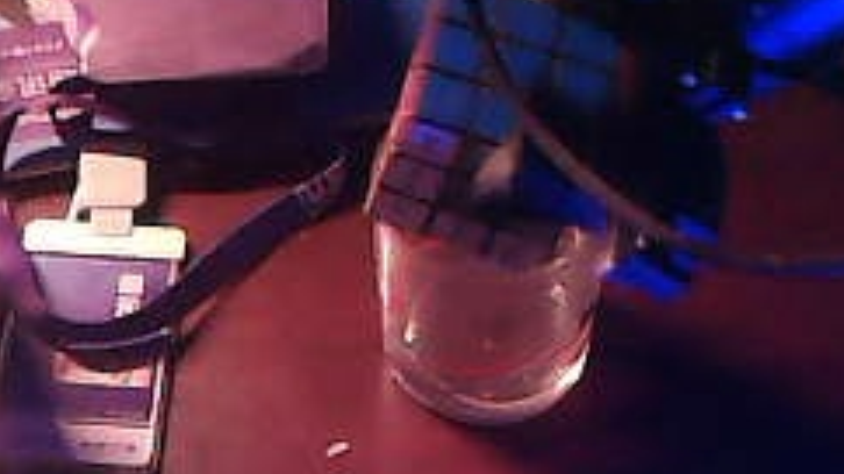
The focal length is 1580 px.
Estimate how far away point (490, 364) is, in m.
0.52
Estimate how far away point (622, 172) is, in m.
0.39
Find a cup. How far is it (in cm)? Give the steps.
Location: (486, 343)
Edge pixels: (381, 324), (591, 324)
Apparent span = 591 - 381 = 210 px
Actual span ≈ 6.9 cm
Distance from the camera = focal length × actual span / apparent span = 1580 × 6.9 / 210 = 51.9 cm
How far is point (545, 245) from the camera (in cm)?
46.3
